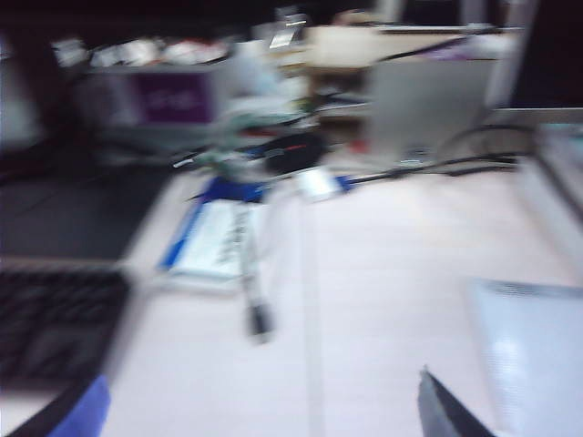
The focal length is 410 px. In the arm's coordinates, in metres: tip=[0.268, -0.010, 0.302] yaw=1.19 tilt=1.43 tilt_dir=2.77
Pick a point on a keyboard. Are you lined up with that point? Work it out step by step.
Keyboard: pixel (59, 313)
Spot straight below the gripper: below the picture
Offset right in the picture ≈ -0.239 m
Offset up in the picture ≈ 0.217 m
Picture right, in the arm's axes = (cos(yaw), sin(yaw)) = (cos(1.19), sin(1.19)) = (0.372, 0.928)
Picture up, in the arm's axes = (-sin(yaw), cos(yaw)) = (-0.928, 0.372)
Move = offset right * picture right + offset up * picture up = -0.239 * (0.372, 0.928) + 0.217 * (-0.928, 0.372) = (-0.290, -0.141) m
Goal = tip + move = (0.268, -0.010) + (-0.290, -0.141) = (-0.022, -0.151) m
Length of the move = sqrt((-0.290)^2 + (-0.141)^2) = 0.322 m
Lined up (within 0.02 m)? 0.322 >= 0.02, so no
